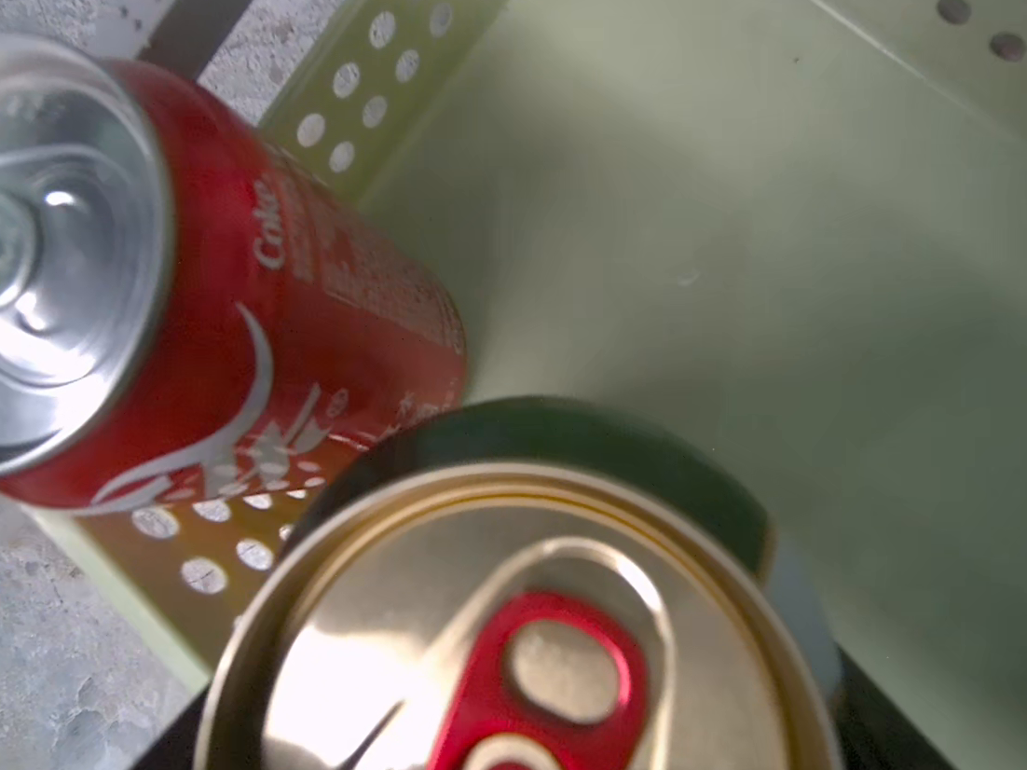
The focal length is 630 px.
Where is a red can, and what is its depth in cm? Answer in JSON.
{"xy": [200, 306], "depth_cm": 8.2}
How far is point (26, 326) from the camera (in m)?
0.079
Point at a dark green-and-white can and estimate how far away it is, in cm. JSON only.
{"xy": [519, 712], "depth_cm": 6.3}
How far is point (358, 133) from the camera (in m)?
0.177
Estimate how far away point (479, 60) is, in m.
0.193
